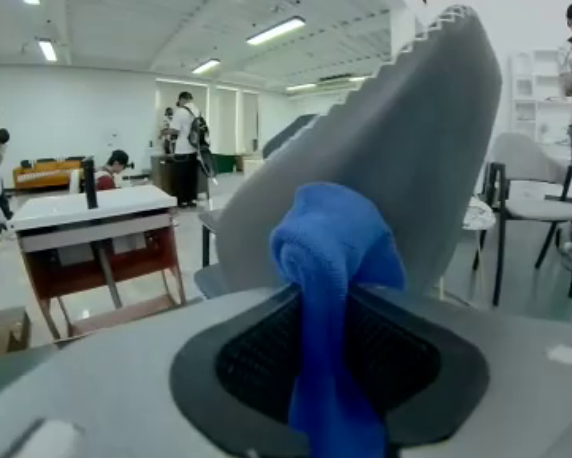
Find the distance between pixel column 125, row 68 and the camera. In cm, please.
Maybe 402.5 cm.
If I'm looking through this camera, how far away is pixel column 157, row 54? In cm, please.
Roughly 380.1 cm from the viewpoint.
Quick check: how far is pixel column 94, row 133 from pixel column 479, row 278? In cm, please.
Approximately 643.9 cm.
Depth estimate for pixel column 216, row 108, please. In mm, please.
4889 mm.
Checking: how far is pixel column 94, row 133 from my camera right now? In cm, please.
421.3 cm or so.
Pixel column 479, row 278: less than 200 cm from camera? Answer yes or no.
yes
